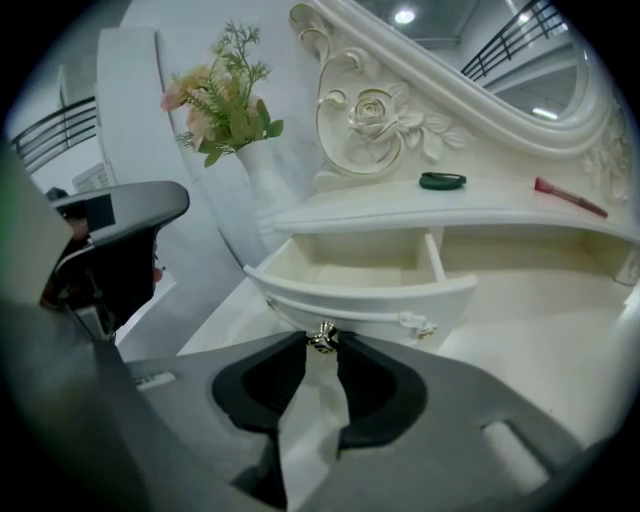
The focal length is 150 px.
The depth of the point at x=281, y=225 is 166 mm.
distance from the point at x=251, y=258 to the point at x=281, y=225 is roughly 472 mm
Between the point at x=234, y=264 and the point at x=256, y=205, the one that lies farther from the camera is the point at x=234, y=264.
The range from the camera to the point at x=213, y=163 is 178 mm.
